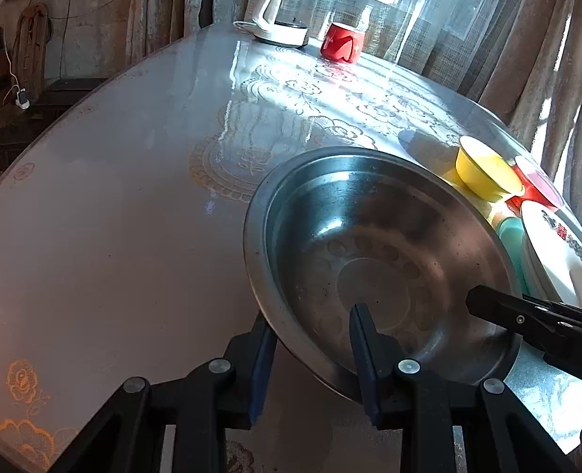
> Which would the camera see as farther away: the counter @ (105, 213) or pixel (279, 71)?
pixel (279, 71)
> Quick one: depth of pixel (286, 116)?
0.32 meters
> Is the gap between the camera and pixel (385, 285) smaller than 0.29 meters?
yes
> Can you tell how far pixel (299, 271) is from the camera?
0.18 meters
